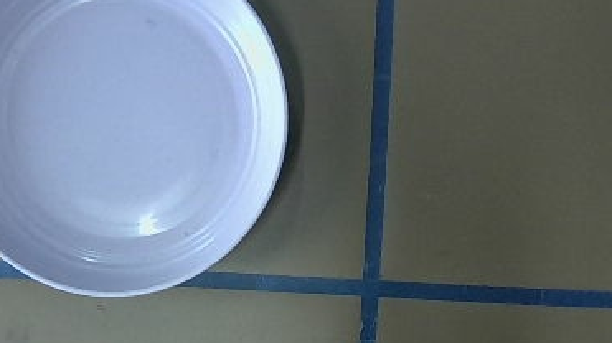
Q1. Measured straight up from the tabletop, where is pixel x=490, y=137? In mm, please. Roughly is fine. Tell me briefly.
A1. Its height is 0 millimetres.

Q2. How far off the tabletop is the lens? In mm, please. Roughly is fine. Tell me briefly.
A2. The camera is at 438 millimetres.

